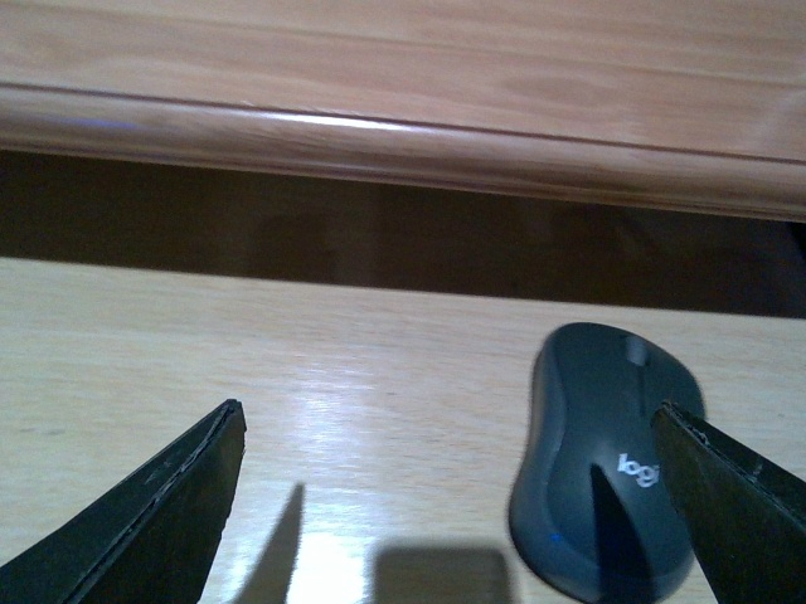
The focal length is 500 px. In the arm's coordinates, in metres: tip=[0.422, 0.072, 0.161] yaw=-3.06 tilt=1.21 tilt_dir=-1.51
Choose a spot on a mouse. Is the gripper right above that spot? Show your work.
Mouse: pixel (597, 529)
Spot straight below the gripper: (409, 529)
Gap right in the image ≈ 0.051 m
Gap up in the image ≈ -0.005 m
Image right, in the arm's axes = (cos(yaw), sin(yaw)) = (cos(-3.06), sin(-3.06)) = (-0.997, -0.082)
Image up, in the arm's axes = (-sin(yaw), cos(yaw)) = (0.082, -0.997)
Move = gap right × image right + gap up × image up = 0.051 × (-0.997, -0.082) + (-0.005) × (0.082, -0.997) = (-0.051, 0.001) m
New position = tip + move = (0.422, 0.072) + (-0.051, 0.001) = (0.371, 0.073) m
Length of the move = √((-0.051)² + 0.001²) = 0.051 m
Lined up (within 0.02 m)? 0.051 ≥ 0.02, so no
